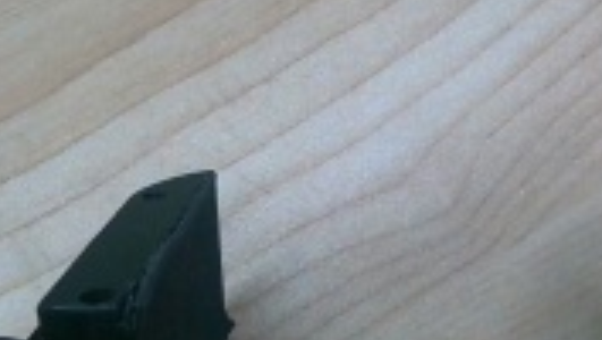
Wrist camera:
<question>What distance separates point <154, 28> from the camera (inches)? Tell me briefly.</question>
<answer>Point <154, 28> appears at a camera distance of 5.5 inches.</answer>
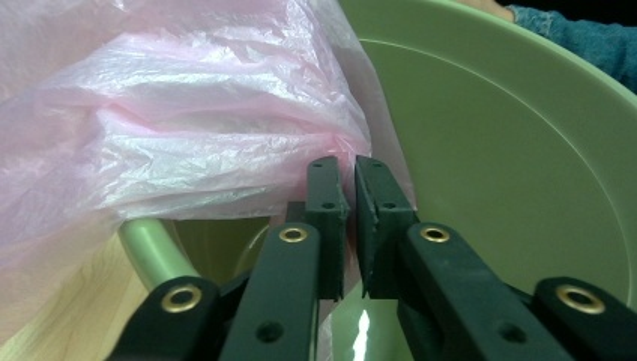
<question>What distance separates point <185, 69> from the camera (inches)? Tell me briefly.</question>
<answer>Point <185, 69> appears at a camera distance of 5.0 inches.</answer>
